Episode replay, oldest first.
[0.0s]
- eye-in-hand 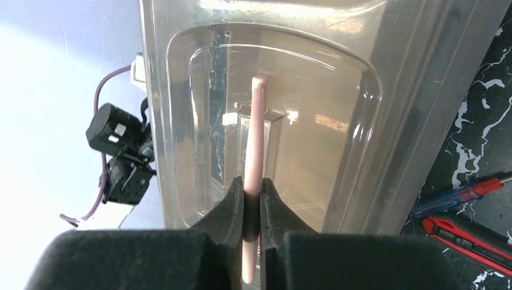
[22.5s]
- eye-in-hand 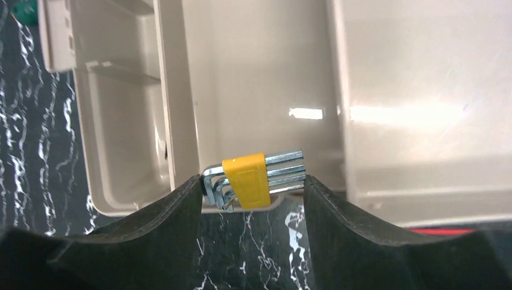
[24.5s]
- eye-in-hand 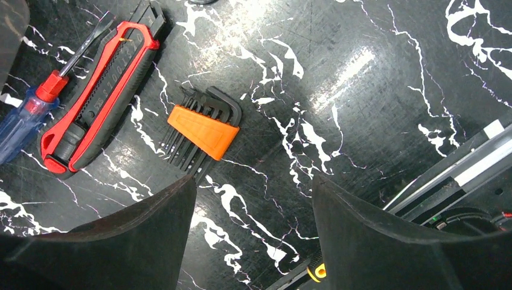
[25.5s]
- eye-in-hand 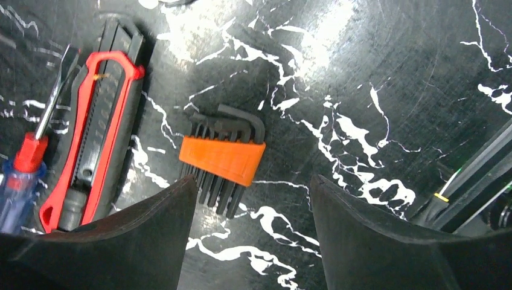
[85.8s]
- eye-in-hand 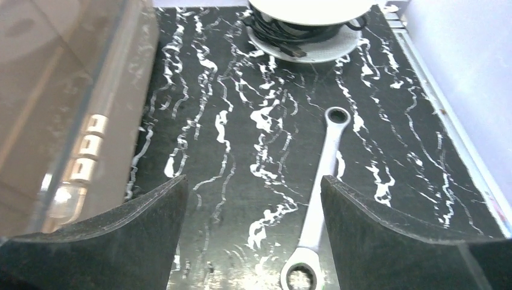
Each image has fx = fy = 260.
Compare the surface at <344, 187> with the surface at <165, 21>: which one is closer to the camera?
The surface at <344, 187>, by the look of it.
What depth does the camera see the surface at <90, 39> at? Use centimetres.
Roughly 21.9 cm from the viewpoint.
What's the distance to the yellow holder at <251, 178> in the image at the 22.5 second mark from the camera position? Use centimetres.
13.7 cm from the camera.
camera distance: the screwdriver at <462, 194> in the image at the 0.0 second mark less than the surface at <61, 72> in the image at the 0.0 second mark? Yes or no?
yes
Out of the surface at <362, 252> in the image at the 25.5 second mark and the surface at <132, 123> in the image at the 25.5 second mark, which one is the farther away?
That's the surface at <132, 123> in the image at the 25.5 second mark.
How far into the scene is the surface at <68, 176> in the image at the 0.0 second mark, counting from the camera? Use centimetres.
72.6 cm from the camera.
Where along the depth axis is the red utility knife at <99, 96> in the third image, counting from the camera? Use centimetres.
Around 19.2 cm.
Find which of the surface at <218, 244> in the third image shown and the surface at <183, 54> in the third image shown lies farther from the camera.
Looks like the surface at <218, 244> in the third image shown.
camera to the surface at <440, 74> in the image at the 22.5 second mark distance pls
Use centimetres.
Somewhere near 13.0 cm.
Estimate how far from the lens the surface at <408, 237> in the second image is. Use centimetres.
Depth: 6.5 cm.
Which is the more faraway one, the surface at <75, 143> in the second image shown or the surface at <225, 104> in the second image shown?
The surface at <75, 143> in the second image shown is further.
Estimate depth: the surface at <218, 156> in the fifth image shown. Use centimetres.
The surface at <218, 156> in the fifth image shown sits about 31.2 cm away.
